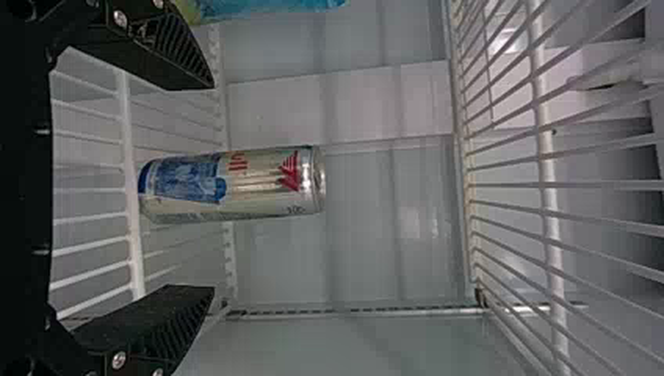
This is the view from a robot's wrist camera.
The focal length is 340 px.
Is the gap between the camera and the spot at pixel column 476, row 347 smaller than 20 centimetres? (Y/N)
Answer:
N
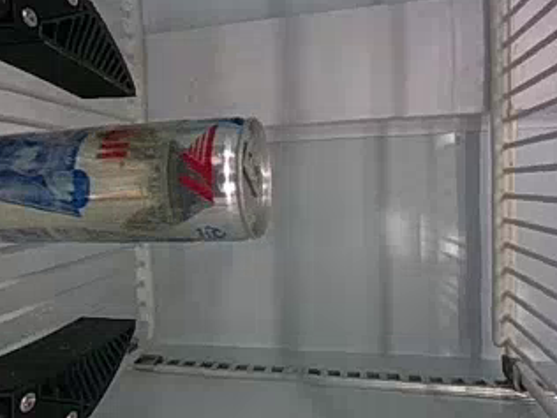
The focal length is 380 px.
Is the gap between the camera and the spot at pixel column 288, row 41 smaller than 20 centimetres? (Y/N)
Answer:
N
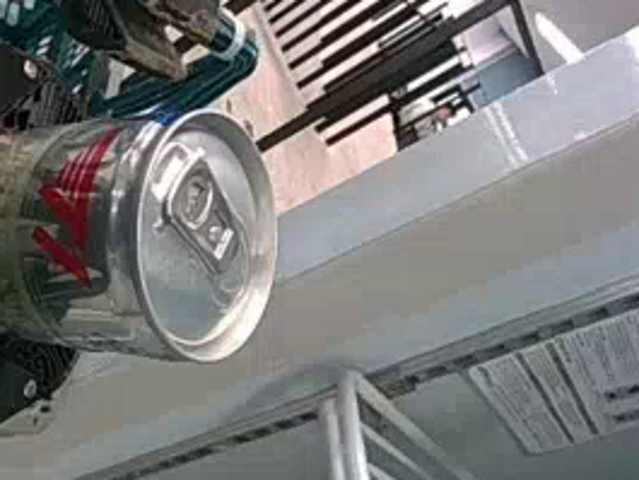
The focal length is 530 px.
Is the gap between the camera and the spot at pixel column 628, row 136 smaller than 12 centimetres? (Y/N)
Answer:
N
